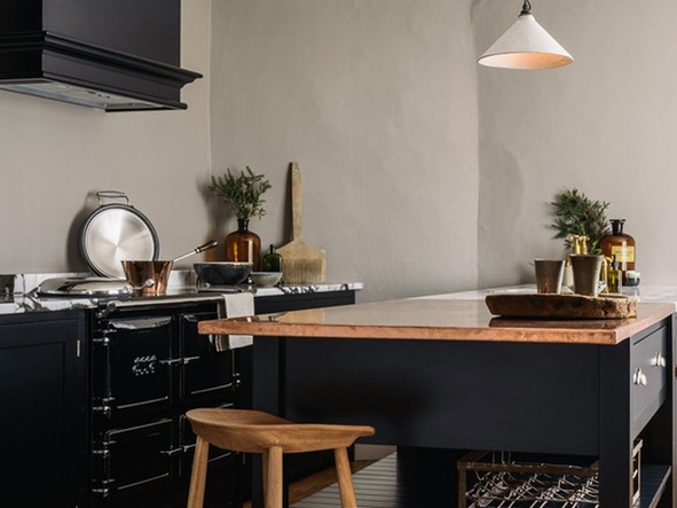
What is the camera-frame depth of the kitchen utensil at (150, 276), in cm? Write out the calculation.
Edge pixels: (121, 262), (173, 262)
Physical span parallel to the image plane ≈ 20.3 cm
Span in pixels = 173 - 121 = 52 px
Focal length ≈ 1090 px
Distance = focal length · physical span / span in pixels = 1090 · 20.3 / 52 = 425.5 cm
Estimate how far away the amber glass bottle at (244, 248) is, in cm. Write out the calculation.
Edge pixels: (241, 219), (241, 263)
Physical span parallel to the image plane ≈ 23.8 cm
Span in pixels = 263 - 219 = 44 px
Distance = focal length · physical span / span in pixels = 1090 · 23.8 / 44 = 589.6 cm
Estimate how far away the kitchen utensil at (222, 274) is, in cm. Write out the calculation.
Edge pixels: (195, 274), (251, 274)
Physical span parallel to the image plane ≈ 26.7 cm
Span in pixels = 251 - 195 = 56 px
Distance = focal length · physical span / span in pixels = 1090 · 26.7 / 56 = 519.7 cm
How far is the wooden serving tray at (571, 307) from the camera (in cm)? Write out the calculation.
Edge pixels: (486, 305), (636, 308)
Physical span parallel to the image plane ≈ 36.0 cm
Span in pixels = √((636 - 486)² + (308 - 305)²) = 150 px
Distance = focal length · physical span / span in pixels = 1090 · 36.0 / 150 = 261.6 cm
